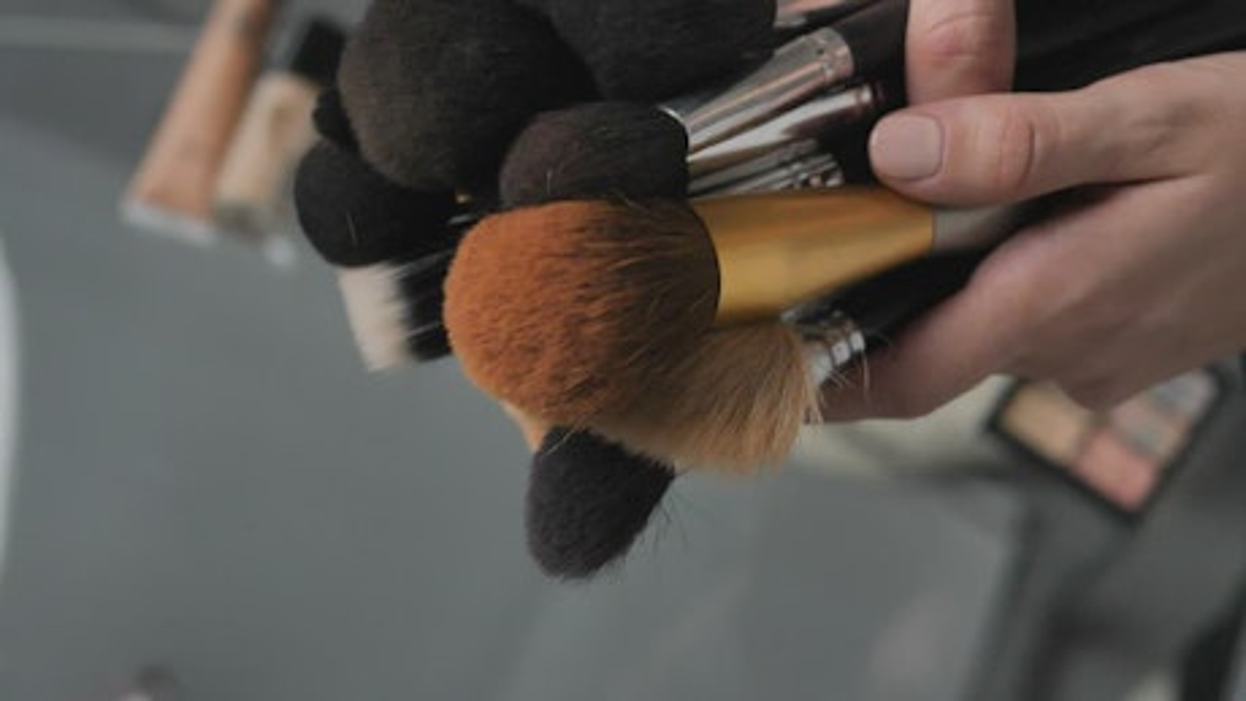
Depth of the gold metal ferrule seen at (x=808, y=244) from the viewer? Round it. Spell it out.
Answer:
Thirty-six centimetres.
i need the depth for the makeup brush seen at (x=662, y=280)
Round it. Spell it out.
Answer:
Thirty-three centimetres.
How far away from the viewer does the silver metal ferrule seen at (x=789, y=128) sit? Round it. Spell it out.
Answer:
Thirty-six centimetres.
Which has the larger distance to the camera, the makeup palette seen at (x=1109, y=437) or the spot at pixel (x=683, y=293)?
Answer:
The makeup palette seen at (x=1109, y=437).
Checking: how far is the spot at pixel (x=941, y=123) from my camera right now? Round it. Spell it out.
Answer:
Thirty-six centimetres.
